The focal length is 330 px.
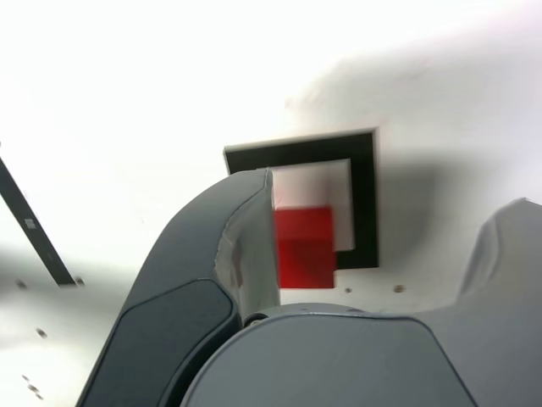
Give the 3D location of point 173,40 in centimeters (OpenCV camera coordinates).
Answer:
(-5.5, -9.5, 19.0)

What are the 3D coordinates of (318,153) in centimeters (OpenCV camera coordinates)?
(3.2, -3.2, 21.2)

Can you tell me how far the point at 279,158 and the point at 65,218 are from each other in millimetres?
181

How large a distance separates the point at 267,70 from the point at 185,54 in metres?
0.049

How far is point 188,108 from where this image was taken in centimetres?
20.8

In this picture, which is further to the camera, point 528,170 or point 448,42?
point 528,170

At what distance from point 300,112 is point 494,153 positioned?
120 millimetres

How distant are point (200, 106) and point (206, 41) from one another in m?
0.037

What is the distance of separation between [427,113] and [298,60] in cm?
8.1

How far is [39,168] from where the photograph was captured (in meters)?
0.244

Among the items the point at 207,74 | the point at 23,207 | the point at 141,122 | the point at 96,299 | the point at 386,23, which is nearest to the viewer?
the point at 386,23

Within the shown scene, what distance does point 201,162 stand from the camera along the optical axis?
0.225 metres

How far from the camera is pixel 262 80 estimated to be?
7.66 inches

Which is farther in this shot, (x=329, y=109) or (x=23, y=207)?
(x=23, y=207)

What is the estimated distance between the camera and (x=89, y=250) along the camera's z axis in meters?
0.277

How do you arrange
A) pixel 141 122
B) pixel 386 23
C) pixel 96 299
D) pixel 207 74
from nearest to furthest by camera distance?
pixel 386 23 → pixel 207 74 → pixel 141 122 → pixel 96 299

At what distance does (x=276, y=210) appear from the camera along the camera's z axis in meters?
0.235

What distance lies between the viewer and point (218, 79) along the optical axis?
197 millimetres

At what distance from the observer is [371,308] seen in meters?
0.269

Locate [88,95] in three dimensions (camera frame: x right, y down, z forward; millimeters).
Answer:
(-116, -70, 212)

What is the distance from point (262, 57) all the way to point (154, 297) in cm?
15.8

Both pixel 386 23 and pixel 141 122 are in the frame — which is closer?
pixel 386 23

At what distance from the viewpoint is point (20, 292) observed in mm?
315
